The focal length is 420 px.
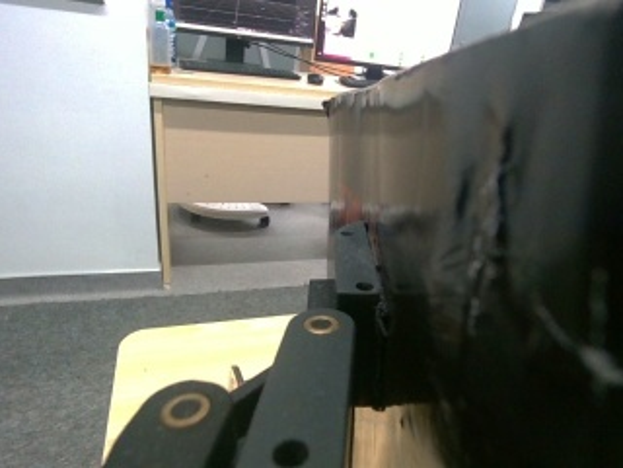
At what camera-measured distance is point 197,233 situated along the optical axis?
195.4 cm

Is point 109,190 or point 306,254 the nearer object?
point 109,190

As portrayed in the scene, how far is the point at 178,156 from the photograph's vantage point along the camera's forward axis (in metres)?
1.417

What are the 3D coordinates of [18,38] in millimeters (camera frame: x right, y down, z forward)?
(-773, -518, 1156)

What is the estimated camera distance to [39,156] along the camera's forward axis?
1.290m

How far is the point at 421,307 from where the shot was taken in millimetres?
74

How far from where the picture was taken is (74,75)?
1223mm

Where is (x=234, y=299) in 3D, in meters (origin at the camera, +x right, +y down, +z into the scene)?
(-0.273, 0.234, 1.533)

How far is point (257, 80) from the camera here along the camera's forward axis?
1.508m

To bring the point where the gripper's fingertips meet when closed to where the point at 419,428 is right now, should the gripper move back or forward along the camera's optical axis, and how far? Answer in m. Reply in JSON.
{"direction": "back", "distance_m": 0.035}

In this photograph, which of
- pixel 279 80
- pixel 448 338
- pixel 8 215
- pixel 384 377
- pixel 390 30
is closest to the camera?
pixel 448 338

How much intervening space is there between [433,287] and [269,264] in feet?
5.645

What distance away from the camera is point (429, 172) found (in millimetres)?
70

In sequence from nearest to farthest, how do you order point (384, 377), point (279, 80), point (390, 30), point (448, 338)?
point (448, 338)
point (384, 377)
point (279, 80)
point (390, 30)

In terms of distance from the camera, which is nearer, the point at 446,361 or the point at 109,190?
the point at 446,361

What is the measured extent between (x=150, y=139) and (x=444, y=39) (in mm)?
1257

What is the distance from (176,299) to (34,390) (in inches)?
19.22

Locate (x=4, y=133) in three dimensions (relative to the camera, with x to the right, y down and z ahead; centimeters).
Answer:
(-86.8, -28.5, 124.1)

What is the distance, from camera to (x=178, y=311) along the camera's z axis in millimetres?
1449

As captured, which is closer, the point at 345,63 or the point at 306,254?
the point at 345,63

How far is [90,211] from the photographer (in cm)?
139.7

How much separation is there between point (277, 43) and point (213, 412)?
1.841 m

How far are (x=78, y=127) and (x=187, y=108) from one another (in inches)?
12.50

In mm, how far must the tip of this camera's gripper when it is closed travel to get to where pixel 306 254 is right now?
1780

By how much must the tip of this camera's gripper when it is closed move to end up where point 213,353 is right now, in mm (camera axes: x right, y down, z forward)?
(-115, 113, 319)

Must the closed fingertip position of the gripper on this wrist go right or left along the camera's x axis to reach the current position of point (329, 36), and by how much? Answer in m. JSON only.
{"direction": "right", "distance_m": 0.058}

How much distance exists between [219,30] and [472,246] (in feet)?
5.847
